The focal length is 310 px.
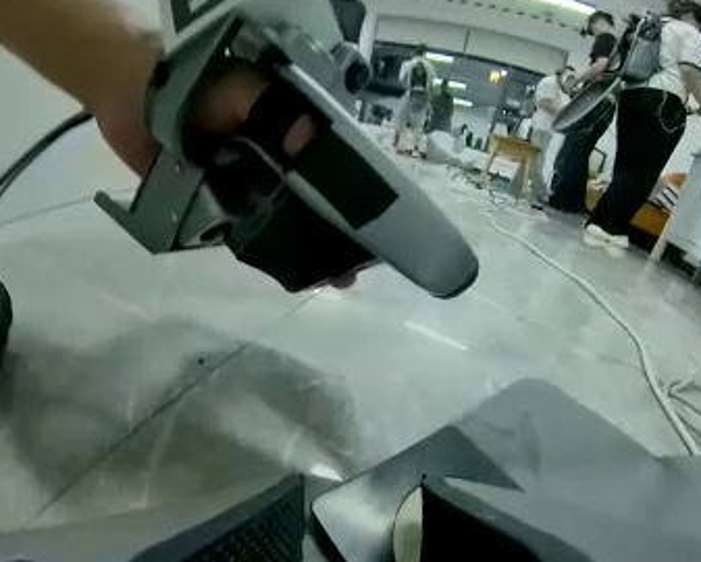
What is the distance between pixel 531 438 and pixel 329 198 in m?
0.178

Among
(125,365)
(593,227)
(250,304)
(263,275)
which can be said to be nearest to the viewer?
(125,365)

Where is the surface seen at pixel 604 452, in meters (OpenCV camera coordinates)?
(0.168, 0.108, 0.152)

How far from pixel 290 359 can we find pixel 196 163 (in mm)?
125

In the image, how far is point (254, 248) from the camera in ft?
0.542

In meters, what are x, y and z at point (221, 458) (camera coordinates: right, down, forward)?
(-0.059, 0.079, 0.123)

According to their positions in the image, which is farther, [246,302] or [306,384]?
[246,302]

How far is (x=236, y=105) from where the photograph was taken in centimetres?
11.4

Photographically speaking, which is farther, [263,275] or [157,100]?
[263,275]

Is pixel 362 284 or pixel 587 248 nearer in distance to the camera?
pixel 362 284

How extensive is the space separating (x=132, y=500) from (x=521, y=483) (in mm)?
188

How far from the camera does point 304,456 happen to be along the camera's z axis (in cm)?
13.3

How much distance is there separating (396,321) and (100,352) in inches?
8.50

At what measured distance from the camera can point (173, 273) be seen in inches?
10.40

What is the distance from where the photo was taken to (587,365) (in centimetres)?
25.4

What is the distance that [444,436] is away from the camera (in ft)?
0.507

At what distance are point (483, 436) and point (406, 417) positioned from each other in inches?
1.85

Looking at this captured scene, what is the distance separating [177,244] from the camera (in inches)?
5.44

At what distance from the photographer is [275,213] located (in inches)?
5.87

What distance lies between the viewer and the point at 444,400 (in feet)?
0.601

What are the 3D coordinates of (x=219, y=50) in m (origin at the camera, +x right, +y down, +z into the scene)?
(-0.046, -0.082, 0.097)

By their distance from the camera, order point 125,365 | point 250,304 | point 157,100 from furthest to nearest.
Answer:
point 250,304, point 125,365, point 157,100

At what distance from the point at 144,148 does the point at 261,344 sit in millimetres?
131
